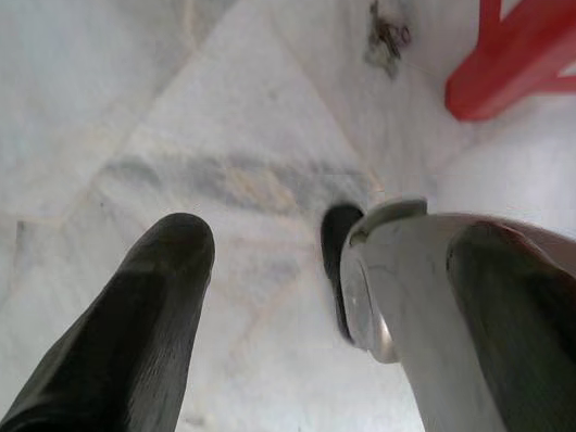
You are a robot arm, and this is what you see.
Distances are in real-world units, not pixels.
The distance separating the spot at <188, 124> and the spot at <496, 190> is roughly 45 cm.
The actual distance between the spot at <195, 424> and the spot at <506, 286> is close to 67 cm.
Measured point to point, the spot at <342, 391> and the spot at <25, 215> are 54 cm apart.
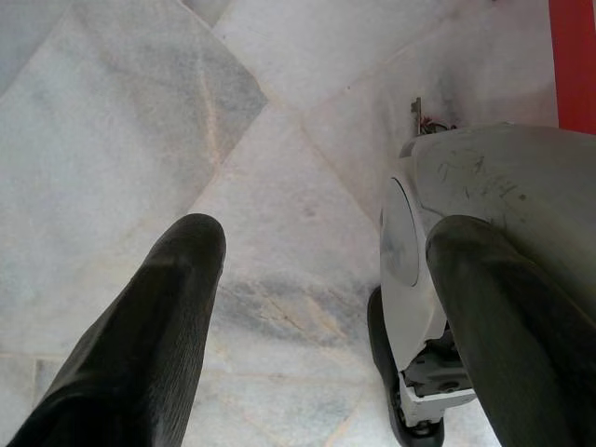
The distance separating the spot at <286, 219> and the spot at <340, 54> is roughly 23 cm.
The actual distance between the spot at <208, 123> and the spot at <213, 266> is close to 46 cm.
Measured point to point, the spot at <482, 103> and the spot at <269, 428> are 51 cm apart.
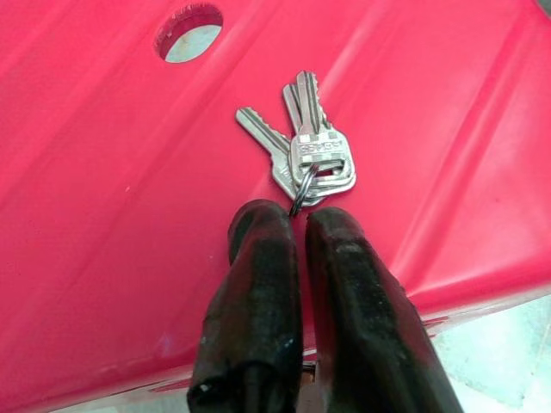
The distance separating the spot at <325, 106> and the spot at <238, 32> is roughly 5 cm.
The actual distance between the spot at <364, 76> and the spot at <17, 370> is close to 15 cm.
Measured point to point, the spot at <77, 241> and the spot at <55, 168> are 3 cm apart.
